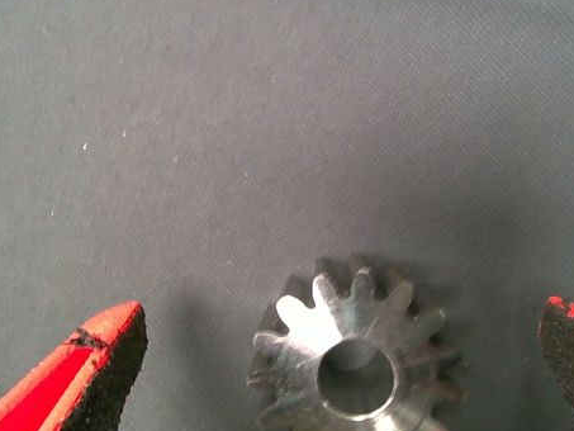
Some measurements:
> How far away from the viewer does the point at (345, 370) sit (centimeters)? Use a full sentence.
The distance between the camera and the point at (345, 370) comes out to 11.5 centimeters.
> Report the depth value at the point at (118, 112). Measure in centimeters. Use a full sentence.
The range from the camera to the point at (118, 112) is 12.0 centimeters.
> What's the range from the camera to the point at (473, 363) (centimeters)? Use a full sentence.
The distance between the lens and the point at (473, 363) is 11.9 centimeters.
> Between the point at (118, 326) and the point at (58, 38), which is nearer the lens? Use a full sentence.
For the point at (58, 38) versus the point at (118, 326), closer to the camera is the point at (118, 326).
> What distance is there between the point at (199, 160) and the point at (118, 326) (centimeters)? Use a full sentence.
From the point at (199, 160) to the point at (118, 326) it is 4.7 centimeters.
